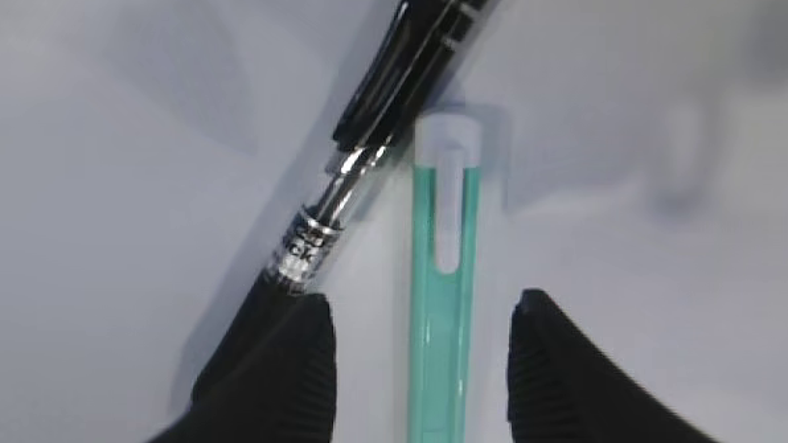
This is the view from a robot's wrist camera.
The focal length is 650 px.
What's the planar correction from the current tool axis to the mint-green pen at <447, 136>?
7 mm to the right, 22 mm up
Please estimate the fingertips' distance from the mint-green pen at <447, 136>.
40 mm
